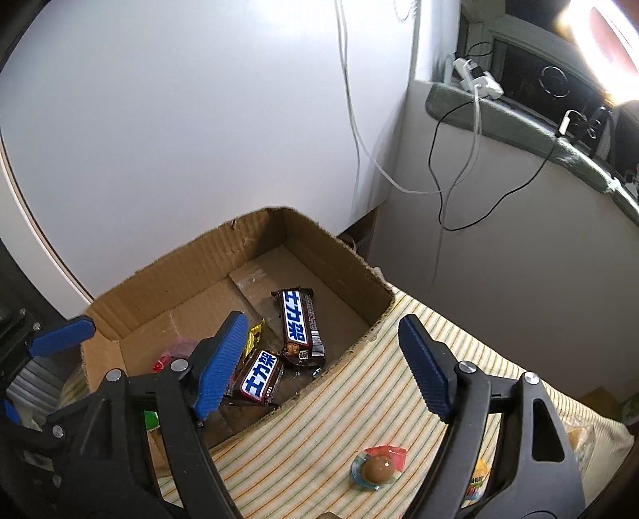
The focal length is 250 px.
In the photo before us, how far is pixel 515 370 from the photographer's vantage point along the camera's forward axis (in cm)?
18.2

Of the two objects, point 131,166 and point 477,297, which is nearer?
point 131,166

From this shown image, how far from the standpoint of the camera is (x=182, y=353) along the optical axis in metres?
0.161

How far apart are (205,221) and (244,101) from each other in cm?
14.1

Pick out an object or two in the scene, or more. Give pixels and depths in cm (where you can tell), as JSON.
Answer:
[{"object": "big chocolate bar", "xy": [300, 329], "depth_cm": 19.9}, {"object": "open cardboard box", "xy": [168, 276], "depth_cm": 21.3}, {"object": "smaller bar", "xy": [258, 379], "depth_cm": 15.1}, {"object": "striped cloth", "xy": [320, 431], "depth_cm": 16.2}, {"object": "jelly cup", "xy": [378, 467]}]

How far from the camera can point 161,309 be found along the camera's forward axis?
8.65 inches

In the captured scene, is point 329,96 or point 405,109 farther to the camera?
point 405,109

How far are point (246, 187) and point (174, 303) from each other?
0.523ft

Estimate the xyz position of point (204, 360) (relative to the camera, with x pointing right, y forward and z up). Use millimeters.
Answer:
(-41, 73, -38)

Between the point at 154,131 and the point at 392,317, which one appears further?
the point at 392,317

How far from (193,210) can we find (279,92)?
165mm

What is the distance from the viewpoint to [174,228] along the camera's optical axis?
9.12 inches

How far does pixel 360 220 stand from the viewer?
0.664m

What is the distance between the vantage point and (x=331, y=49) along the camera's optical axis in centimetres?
24.1

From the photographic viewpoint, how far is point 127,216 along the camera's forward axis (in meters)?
0.179

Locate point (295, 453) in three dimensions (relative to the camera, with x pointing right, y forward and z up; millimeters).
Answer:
(-21, 147, -161)

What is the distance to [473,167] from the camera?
0.405 meters

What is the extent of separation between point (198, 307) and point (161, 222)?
98mm
